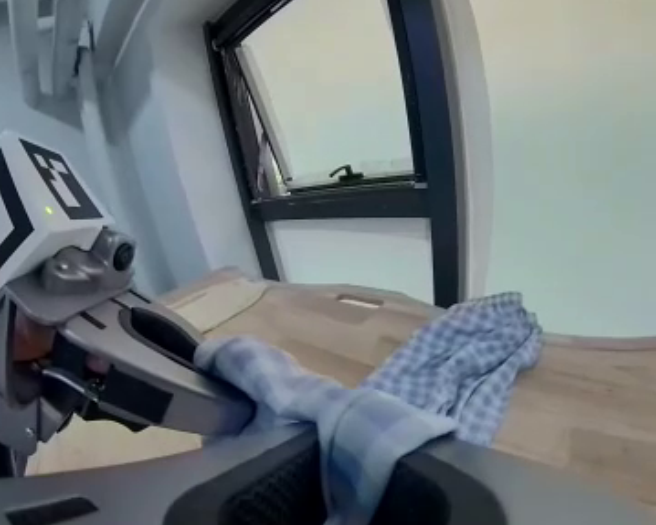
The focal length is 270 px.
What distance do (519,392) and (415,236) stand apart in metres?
0.627

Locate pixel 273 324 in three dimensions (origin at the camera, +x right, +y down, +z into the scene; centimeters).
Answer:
(-11.8, 13.2, 57.6)

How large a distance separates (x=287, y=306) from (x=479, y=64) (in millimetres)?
779

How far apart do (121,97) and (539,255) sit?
2141mm

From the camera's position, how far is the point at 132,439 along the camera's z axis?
32.5 cm

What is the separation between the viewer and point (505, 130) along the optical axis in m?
0.599

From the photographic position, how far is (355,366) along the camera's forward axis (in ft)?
1.323

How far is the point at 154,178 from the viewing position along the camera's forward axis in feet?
4.259

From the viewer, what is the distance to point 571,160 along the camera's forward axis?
515 millimetres

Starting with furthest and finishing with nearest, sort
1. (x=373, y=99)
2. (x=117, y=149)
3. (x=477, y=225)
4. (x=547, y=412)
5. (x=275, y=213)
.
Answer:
(x=117, y=149), (x=275, y=213), (x=373, y=99), (x=477, y=225), (x=547, y=412)

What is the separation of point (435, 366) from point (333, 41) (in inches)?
42.04

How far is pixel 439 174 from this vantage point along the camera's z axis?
658 mm

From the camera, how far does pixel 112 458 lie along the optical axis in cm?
29.3

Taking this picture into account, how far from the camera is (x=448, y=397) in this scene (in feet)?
0.917

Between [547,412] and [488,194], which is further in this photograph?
[488,194]

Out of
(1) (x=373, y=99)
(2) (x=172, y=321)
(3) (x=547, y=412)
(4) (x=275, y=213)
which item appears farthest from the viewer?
(4) (x=275, y=213)

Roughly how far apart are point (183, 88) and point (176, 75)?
0.213ft

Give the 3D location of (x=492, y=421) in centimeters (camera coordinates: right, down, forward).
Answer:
(18.5, 17.8, 25.2)

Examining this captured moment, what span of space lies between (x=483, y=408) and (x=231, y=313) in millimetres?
566

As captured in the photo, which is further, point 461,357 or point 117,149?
point 117,149

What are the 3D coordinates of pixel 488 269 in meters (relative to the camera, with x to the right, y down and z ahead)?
(0.485, 0.017, 0.759)

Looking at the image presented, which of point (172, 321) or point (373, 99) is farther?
point (373, 99)

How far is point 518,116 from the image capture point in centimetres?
56.4
